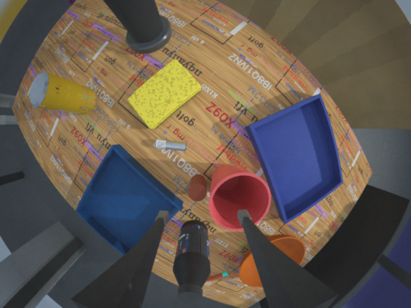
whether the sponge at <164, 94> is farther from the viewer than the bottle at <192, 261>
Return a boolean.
True
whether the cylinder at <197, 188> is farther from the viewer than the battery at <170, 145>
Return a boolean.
False
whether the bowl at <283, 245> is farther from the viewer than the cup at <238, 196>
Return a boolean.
True
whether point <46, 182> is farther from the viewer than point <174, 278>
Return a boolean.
True
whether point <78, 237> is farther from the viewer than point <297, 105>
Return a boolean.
True
